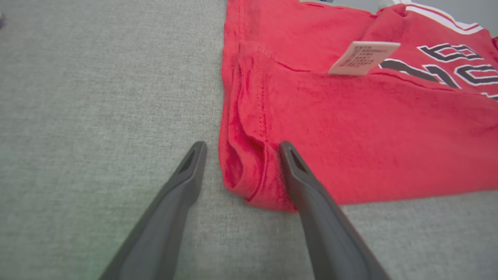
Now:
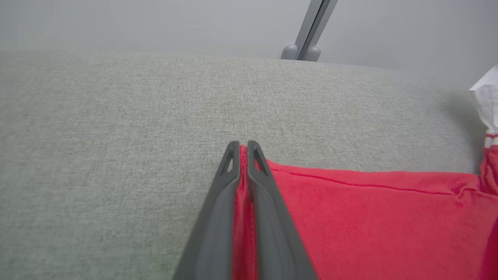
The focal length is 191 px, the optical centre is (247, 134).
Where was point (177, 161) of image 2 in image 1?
[195, 35]
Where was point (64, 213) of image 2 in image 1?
[105, 53]
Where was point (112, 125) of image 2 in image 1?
[142, 11]
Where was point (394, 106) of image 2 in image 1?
hidden
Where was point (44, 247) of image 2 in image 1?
[90, 69]
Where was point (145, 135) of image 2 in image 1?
[169, 19]
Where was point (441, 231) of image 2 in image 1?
[419, 104]
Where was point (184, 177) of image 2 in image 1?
[200, 44]
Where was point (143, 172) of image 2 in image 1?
[167, 37]
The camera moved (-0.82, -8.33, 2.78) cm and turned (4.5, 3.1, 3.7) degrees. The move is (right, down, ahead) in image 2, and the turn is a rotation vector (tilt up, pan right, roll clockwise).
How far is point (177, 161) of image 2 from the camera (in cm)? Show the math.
Same point in image 1: (195, 35)
Lens distortion: small
Corrected for the turn = (195, 35) rotated by (-4.5, -3.1, -3.7) degrees = (180, 56)
Parallax in y = 56 - 161 = -105 px
Pixels from centre = 56 - 134 = -78 px
Depth = (focal length × move down - pixels from centre × move ahead) / parallax = (191 × (-8.33) - (-78) × 2.78) / (-105) = (-1591.03 - (-216.84)) / (-105) = -1374.19 / (-105) = 13.1 cm
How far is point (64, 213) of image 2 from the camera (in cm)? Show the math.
Same point in image 1: (105, 53)
Lens distortion: too large to triangulate
Depth by eye ≈ 9.9 cm
